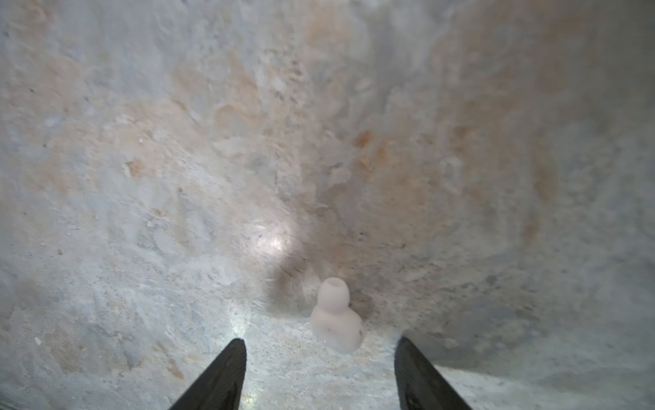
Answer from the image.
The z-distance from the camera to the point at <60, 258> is 13.4 cm.
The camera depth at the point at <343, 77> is 6.6 cm.
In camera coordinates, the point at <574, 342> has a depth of 7.6 cm.
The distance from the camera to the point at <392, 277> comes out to 8.5 cm.
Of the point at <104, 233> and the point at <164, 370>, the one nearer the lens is the point at <104, 233>.
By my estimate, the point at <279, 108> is 7.3 cm from the camera.
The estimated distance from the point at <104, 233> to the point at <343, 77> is 13.4 cm.
